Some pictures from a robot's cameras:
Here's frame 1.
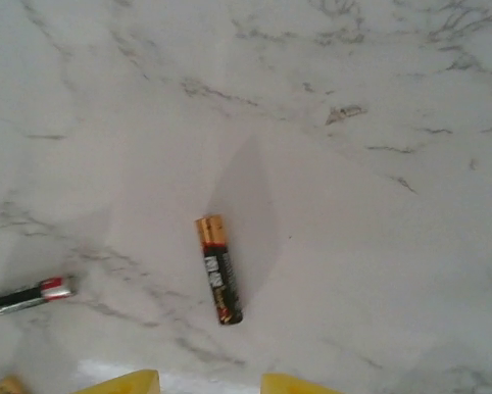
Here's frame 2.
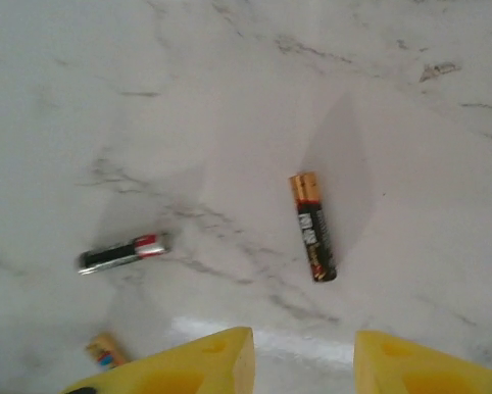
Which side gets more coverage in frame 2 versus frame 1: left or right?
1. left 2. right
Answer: 1.
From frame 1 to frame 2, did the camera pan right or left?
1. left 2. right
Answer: 1.
